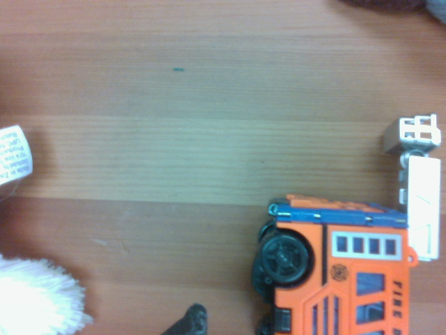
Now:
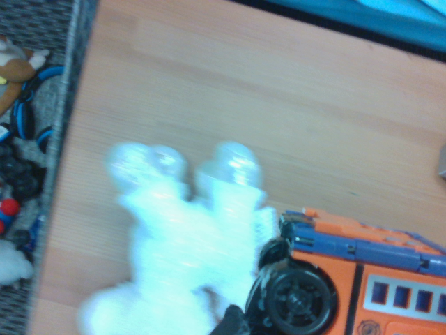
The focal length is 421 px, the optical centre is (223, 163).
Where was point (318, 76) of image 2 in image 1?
out of view
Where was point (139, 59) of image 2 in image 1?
out of view
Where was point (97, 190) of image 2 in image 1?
out of view
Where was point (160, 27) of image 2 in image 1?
out of view
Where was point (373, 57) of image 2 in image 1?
out of view
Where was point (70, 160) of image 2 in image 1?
out of view
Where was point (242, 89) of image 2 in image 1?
out of view
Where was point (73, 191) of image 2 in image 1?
out of view
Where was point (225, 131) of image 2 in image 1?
out of view
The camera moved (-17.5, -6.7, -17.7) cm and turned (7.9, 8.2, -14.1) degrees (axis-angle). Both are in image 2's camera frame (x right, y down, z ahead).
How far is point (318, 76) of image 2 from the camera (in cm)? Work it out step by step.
In image 1: out of view, so can't triangulate
Depth: about 41.5 cm
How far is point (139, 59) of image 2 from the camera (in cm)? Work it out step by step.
In image 1: out of view, so can't triangulate
Depth: about 39.9 cm
